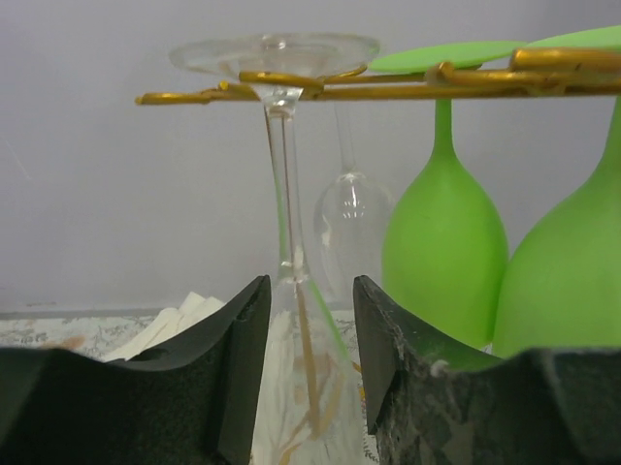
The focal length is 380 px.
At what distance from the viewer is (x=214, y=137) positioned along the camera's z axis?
493 millimetres

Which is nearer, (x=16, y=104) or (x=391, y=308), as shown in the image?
(x=391, y=308)

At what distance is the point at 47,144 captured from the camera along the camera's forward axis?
52.6cm

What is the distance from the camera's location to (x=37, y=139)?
524 mm

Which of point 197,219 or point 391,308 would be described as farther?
point 197,219

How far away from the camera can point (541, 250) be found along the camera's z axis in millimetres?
175

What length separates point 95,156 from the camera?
52.6cm

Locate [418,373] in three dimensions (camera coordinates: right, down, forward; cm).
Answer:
(1.7, 2.3, 6.3)

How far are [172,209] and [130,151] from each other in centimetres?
9.6

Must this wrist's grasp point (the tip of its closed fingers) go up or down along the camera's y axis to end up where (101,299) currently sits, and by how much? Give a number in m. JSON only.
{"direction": "down", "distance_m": 0.092}

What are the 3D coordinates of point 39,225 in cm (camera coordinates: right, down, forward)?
(-43.6, -1.8, 59.6)

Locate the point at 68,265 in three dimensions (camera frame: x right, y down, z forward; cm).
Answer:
(-41.1, 4.9, 62.9)

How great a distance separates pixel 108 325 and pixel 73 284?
0.114 meters

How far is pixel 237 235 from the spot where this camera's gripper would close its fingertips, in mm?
428

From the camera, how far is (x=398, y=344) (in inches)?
3.25

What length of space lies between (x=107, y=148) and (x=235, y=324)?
1.701 ft

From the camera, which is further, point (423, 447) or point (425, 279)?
point (425, 279)

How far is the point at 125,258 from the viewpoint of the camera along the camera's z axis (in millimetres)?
607

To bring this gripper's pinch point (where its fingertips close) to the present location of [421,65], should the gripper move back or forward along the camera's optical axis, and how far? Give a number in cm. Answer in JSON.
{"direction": "forward", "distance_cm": 2.8}

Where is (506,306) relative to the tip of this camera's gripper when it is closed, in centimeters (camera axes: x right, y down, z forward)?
(10.0, 1.8, 4.6)

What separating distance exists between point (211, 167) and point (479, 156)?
347 mm

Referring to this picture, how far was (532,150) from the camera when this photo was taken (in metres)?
0.456

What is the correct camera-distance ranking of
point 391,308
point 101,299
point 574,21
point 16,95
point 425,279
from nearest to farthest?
point 391,308 → point 425,279 → point 574,21 → point 16,95 → point 101,299

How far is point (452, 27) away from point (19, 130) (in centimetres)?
57.4

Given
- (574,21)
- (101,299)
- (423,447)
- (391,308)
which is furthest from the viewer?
(101,299)

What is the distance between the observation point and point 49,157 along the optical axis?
1.753 feet

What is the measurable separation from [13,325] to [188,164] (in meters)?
0.444
